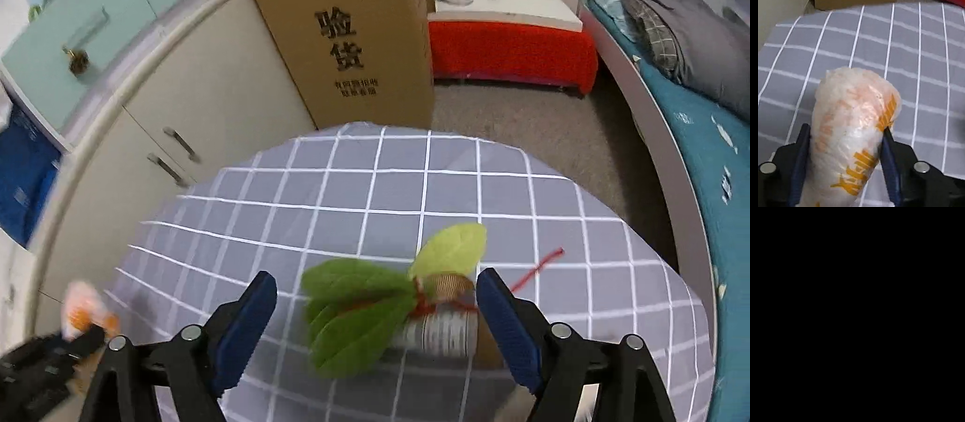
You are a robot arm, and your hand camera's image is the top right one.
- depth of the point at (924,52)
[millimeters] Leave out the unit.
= 233
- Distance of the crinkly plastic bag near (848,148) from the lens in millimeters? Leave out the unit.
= 95
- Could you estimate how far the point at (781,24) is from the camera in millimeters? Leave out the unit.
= 215
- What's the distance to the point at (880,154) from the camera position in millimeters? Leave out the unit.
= 111
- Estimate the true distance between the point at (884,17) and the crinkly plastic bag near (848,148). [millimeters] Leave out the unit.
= 197
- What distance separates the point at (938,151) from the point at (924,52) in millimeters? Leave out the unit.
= 115
